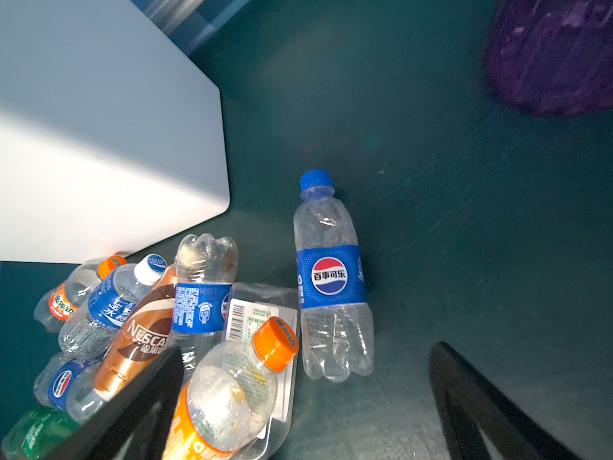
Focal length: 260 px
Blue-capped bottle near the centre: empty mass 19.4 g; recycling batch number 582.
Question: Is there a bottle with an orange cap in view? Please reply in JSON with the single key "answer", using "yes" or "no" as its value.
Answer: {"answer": "yes"}

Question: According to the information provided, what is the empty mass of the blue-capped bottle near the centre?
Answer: 19.4 g

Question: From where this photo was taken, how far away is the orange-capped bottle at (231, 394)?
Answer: about 172 mm

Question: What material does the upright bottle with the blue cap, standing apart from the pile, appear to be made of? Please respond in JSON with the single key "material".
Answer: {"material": "plastic"}

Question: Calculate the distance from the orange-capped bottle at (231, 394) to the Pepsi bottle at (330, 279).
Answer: about 96 mm

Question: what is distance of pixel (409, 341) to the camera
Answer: about 215 mm

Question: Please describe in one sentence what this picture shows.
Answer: The picture shows a dark green surface with a pile of plastic bottles at the lower left, a single blue-labelled bottle lying near the centre, a large white object at the upper left, a purple object at the upper right, and two dark gripper fingers at the bottom edge.

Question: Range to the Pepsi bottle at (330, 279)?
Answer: about 196 mm

